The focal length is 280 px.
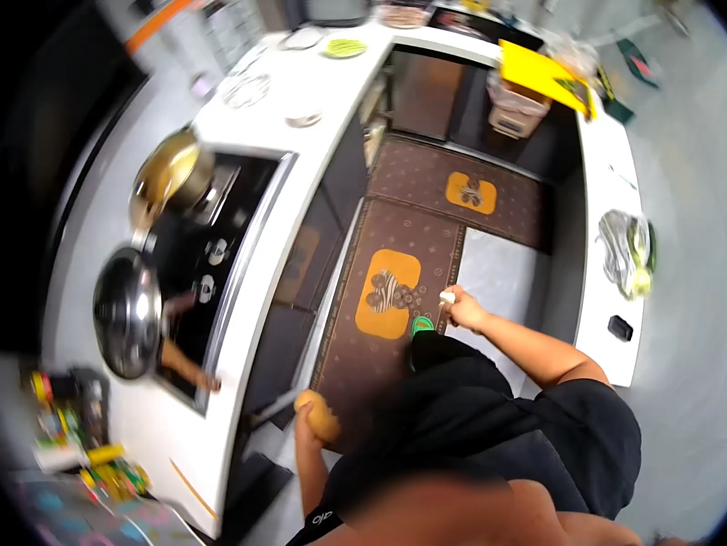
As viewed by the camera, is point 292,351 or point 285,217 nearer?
point 285,217

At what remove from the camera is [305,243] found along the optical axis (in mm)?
1486

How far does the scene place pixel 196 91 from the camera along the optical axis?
28.53 inches

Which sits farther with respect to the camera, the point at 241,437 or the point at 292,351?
the point at 292,351

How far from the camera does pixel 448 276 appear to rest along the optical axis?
54.12 inches

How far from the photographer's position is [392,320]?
1.330 metres

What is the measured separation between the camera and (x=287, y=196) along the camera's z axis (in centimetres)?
71.3

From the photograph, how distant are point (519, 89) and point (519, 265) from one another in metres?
0.898

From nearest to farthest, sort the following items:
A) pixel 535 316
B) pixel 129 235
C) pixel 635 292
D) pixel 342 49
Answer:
pixel 635 292
pixel 129 235
pixel 342 49
pixel 535 316

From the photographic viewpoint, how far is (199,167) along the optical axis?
1.926 feet

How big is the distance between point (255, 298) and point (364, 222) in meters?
0.899

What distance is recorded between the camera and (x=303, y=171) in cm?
72.8

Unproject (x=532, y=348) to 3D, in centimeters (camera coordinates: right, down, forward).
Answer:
(26.4, 11.9, 36.9)

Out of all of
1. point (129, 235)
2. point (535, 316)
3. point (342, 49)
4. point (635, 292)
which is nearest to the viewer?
point (635, 292)

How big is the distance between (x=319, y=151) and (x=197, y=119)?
0.556 m

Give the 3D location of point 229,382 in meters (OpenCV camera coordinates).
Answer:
(-0.358, 0.291, 0.645)

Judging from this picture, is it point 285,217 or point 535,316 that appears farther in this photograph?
point 535,316

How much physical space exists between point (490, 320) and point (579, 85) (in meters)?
1.178

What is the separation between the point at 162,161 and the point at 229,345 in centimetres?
53.1

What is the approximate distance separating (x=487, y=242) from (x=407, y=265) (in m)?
0.461

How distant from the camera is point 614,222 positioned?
0.549 metres

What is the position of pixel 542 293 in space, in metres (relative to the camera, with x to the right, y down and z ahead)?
(0.943, 0.110, 1.259)

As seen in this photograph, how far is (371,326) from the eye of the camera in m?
1.332
